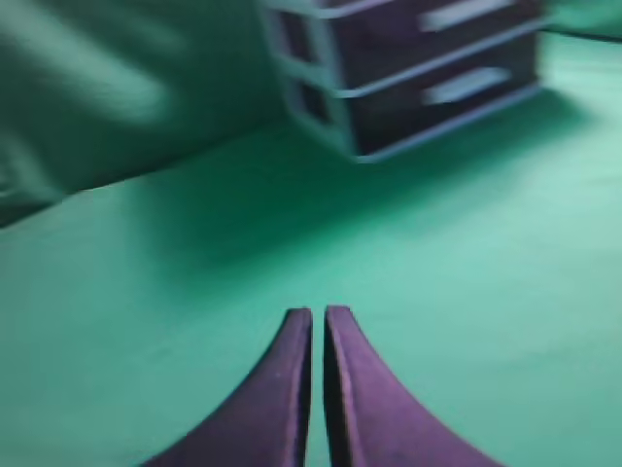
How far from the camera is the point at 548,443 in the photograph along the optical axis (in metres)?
0.29

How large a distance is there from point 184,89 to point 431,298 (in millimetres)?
525

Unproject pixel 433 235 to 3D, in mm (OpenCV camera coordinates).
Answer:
(122, 18, 475)

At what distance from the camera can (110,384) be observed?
409 mm

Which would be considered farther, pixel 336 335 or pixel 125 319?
pixel 125 319

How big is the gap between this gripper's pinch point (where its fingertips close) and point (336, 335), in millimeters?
23

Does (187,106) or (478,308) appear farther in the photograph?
(187,106)

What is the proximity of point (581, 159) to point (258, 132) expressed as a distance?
46.3cm

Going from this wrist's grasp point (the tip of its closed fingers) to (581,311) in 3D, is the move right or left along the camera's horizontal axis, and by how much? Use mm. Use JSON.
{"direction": "right", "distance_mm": 202}

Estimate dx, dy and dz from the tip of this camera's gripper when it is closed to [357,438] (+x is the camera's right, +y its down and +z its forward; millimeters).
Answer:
(4, -2, -55)

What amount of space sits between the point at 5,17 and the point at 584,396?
725mm

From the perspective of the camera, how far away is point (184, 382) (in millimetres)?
392

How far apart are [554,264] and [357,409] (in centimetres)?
39.1

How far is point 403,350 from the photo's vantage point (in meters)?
0.37

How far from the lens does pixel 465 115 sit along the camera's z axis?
648 millimetres

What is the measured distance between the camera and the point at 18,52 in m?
0.62

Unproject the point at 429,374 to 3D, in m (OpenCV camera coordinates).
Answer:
(0.086, 0.114, 0.351)

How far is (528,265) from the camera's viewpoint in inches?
16.36

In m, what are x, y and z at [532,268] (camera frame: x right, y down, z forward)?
(0.189, 0.043, 0.411)

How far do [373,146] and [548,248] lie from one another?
0.827 feet

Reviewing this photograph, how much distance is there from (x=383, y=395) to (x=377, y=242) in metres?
0.41

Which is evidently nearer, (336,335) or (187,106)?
(336,335)

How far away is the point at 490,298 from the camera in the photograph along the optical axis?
39.5 cm

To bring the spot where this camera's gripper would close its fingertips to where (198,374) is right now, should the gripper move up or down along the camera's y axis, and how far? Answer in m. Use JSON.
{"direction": "down", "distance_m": 0.097}

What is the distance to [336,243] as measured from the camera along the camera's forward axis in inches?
19.64

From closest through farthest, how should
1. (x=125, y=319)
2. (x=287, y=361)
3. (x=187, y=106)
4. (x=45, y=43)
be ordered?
(x=287, y=361), (x=125, y=319), (x=45, y=43), (x=187, y=106)

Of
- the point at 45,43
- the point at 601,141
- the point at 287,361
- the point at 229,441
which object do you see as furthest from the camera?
the point at 45,43
